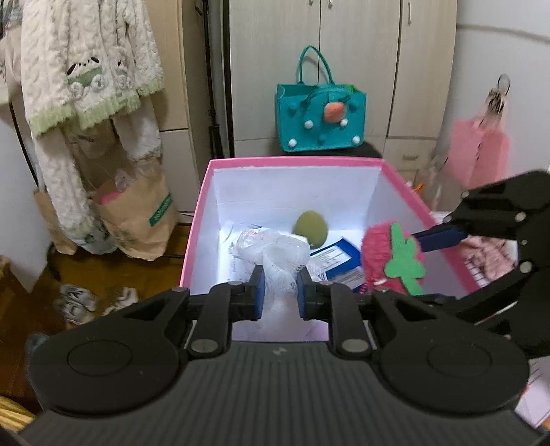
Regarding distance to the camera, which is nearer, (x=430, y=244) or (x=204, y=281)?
(x=430, y=244)

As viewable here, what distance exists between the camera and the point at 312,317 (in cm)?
9.7

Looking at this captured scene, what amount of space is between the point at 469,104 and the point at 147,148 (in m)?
1.437

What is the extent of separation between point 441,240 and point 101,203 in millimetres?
1012

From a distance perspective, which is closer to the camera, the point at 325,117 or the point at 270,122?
the point at 325,117

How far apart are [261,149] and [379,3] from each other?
2.603ft

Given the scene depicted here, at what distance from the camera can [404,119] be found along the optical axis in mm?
1025

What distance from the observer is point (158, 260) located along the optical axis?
1.108 meters

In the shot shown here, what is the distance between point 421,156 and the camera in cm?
116.7

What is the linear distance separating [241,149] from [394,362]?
39.25 inches

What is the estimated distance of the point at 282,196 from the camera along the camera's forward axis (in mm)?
300

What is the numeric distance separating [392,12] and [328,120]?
0.593 metres

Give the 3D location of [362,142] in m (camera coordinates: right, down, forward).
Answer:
(0.298, -0.247, 0.851)

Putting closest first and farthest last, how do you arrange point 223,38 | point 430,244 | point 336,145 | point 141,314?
point 141,314 < point 430,244 < point 223,38 < point 336,145

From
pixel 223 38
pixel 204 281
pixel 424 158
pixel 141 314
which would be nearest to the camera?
pixel 141 314

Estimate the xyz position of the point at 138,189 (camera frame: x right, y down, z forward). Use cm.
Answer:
(-50.5, -7.9, 82.7)

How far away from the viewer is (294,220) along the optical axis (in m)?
0.321

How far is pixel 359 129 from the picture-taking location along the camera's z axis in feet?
2.704

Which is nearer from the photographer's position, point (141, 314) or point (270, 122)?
point (141, 314)

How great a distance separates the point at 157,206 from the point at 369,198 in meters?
0.855

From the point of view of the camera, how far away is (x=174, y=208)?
3.555 feet

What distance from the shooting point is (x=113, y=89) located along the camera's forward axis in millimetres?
570

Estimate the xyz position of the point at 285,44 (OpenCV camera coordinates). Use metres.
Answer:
(0.027, -0.595, 0.770)
